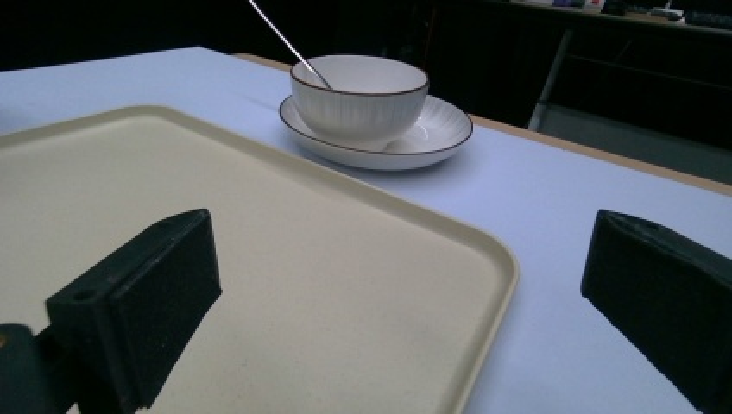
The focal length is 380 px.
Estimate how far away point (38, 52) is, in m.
0.831
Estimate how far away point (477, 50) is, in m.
1.509
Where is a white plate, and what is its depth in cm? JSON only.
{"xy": [408, 154], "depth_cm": 28.2}
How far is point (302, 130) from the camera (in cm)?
32.1
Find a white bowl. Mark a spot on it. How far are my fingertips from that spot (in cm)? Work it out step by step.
Where the fingertips would meet: at (395, 228), depth ≈ 11.2 cm
White bowl: at (359, 114), depth ≈ 27.5 cm
Forward = object depth − fingertip depth = 27.5 − 11.2 = 16.3 cm
Right of the fingertips ≈ -1.3 cm
Down from the fingertips ≈ -7.4 cm
Distance = √(forward² + right² + down²) = √(16.3² + (-1.3)² + (-7.4)²) = 17.9 cm
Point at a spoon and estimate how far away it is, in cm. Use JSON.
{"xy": [316, 73], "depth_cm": 33.0}
